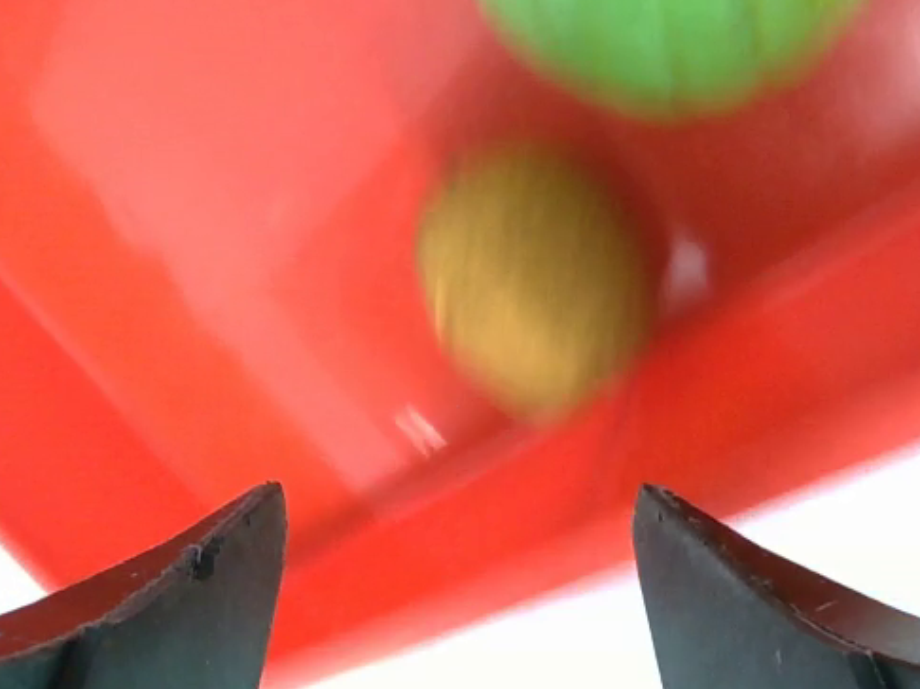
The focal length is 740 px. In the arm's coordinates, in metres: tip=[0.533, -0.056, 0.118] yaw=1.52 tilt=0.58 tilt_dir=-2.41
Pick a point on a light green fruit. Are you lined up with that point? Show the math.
Light green fruit: pixel (655, 35)
Spot straight below the gripper: (535, 405)
Error right in the picture ≈ 0.019 m
Error up in the picture ≈ 0.082 m
Picture right, in the arm's axes = (cos(yaw), sin(yaw)) = (cos(1.52), sin(1.52)) = (0.051, 0.999)
Picture up, in the arm's axes = (-sin(yaw), cos(yaw)) = (-0.999, 0.051)
Move = error right × picture right + error up × picture up = 0.019 × (0.051, 0.999) + 0.082 × (-0.999, 0.051) = (-0.081, 0.023) m
Goal = tip + move = (0.533, -0.056) + (-0.081, 0.023) = (0.452, -0.033) m
Distance to move = √((-0.081)² + 0.023²) = 0.084 m
Lined up (within 0.02 m)? 0.084 ≥ 0.02, so no
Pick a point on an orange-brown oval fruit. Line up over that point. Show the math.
Orange-brown oval fruit: pixel (538, 290)
Spot straight below the gripper: (535, 405)
Error right in the picture ≈ 0.000 m
Error up in the picture ≈ 0.029 m
Picture right, in the arm's axes = (cos(yaw), sin(yaw)) = (cos(1.52), sin(1.52)) = (0.051, 0.999)
Picture up, in the arm's axes = (-sin(yaw), cos(yaw)) = (-0.999, 0.051)
Move = error right × picture right + error up × picture up = 0.000 × (0.051, 0.999) + 0.029 × (-0.999, 0.051) = (-0.029, 0.001) m
Goal = tip + move = (0.533, -0.056) + (-0.029, 0.001) = (0.504, -0.055) m
Distance to move = √((-0.029)² + 0.001²) = 0.029 m
Already lined up (within 0.02 m)? 0.029 ≥ 0.02, so no
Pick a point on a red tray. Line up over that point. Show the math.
Red tray: pixel (142, 176)
Spot straight below the gripper: (535, 405)
Error right in the picture ≈ -0.156 m
Error up in the picture ≈ 0.039 m
Picture right, in the arm's axes = (cos(yaw), sin(yaw)) = (cos(1.52), sin(1.52)) = (0.051, 0.999)
Picture up, in the arm's axes = (-sin(yaw), cos(yaw)) = (-0.999, 0.051)
Move = error right × picture right + error up × picture up = -0.156 × (0.051, 0.999) + 0.039 × (-0.999, 0.051) = (-0.047, -0.154) m
Goal = tip + move = (0.533, -0.056) + (-0.047, -0.154) = (0.486, -0.210) m
Distance to move = √((-0.047)² + (-0.154)²) = 0.161 m
Already lined up (within 0.02 m)? 0.161 ≥ 0.02, so no
